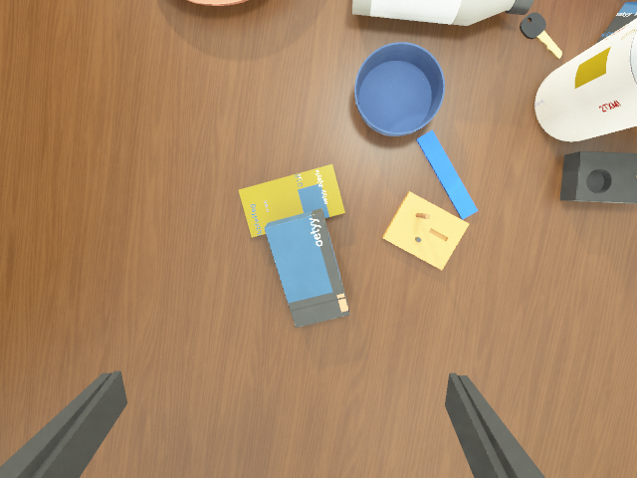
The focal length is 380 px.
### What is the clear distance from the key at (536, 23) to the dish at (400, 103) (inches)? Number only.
3.4

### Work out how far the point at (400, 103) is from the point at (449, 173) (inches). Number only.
3.0

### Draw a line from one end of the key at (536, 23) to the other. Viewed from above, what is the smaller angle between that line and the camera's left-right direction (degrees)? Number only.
49

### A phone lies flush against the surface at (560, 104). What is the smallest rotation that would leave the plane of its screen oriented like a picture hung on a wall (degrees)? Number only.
0

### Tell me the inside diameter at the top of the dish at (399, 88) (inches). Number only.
2.8

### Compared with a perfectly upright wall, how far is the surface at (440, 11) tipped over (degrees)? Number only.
20

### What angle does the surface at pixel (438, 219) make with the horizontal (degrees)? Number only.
0

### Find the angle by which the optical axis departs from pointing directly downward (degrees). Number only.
7

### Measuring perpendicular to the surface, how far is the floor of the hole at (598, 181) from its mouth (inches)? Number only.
0.4

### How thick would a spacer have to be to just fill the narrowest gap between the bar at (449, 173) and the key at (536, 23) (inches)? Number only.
4.4

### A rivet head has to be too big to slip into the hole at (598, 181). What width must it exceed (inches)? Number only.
0.8

